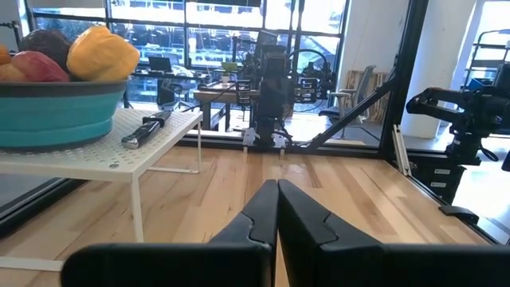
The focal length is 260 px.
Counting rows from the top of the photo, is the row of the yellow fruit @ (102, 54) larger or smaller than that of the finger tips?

smaller

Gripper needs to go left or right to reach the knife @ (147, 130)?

left

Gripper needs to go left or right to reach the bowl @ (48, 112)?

left

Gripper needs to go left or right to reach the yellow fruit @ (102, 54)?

left

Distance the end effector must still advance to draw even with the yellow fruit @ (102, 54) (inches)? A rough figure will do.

9

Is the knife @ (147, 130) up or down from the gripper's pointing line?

down

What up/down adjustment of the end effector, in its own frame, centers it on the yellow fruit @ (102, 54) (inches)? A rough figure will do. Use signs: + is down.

-2

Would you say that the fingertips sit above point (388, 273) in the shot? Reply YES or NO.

YES

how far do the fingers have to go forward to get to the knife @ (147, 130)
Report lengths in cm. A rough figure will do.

25

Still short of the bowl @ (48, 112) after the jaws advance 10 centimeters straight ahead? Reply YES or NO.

YES

